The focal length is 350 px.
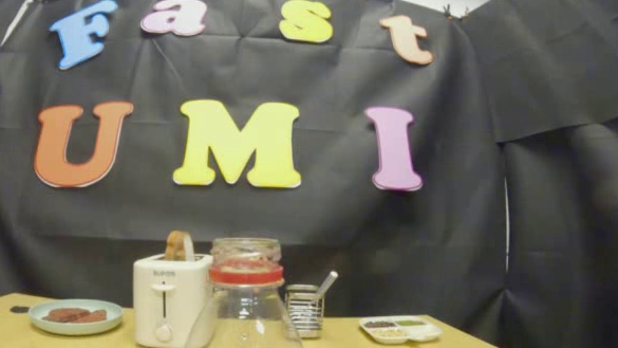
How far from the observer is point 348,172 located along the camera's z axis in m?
0.956

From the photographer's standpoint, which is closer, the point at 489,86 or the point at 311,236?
the point at 311,236

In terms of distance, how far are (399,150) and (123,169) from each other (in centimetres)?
78.8

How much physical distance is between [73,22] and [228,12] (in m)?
0.607

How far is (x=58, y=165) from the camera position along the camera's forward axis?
824mm

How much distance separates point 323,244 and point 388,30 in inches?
37.29

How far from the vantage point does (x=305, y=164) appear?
949mm

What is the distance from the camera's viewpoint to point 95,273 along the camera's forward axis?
75.0cm

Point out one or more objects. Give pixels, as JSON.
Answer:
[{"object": "jar", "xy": [246, 249]}]

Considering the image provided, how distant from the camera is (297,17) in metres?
1.147

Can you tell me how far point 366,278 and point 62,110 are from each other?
3.541 ft

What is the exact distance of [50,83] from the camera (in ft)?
2.987

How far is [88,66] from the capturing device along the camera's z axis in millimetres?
952

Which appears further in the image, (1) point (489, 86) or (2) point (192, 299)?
(1) point (489, 86)

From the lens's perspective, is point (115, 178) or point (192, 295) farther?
point (115, 178)

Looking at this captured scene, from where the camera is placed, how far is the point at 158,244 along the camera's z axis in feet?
2.647

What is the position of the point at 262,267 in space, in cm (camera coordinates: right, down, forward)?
(-1.8, 4.2, 13.1)

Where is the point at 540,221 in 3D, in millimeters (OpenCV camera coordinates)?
(739, 113, 914)
